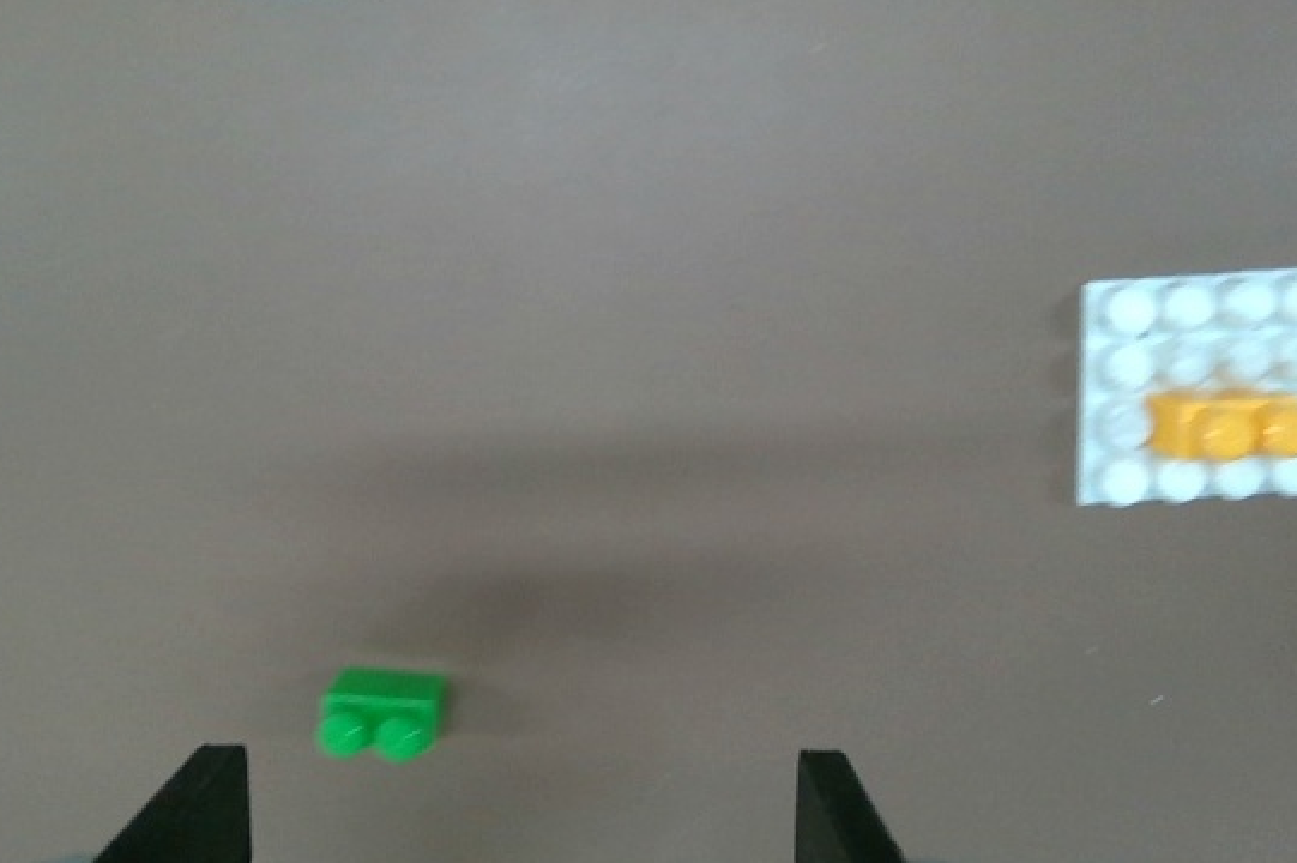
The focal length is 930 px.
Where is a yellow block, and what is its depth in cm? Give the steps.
Position in the image: (1197, 425)
Endpoints: (1233, 391), (1233, 459)
Size in pixels = 459 - 391 = 68 px
Physical size ≈ 3.6 cm
Distance = focal length · physical size / size in pixels = 930 · 3.6 / 68 = 49.2 cm
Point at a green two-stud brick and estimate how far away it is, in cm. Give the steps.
Position in the image: (389, 713)
Endpoints: (321, 710), (438, 719)
Size in pixels = √((438 - 321)² + (719 - 710)²) = 117 px
Physical size ≈ 6.6 cm
Distance = focal length · physical size / size in pixels = 930 · 6.6 / 117 = 52.5 cm
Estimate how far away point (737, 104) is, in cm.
50.0
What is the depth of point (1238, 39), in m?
0.487
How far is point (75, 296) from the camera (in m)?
0.528
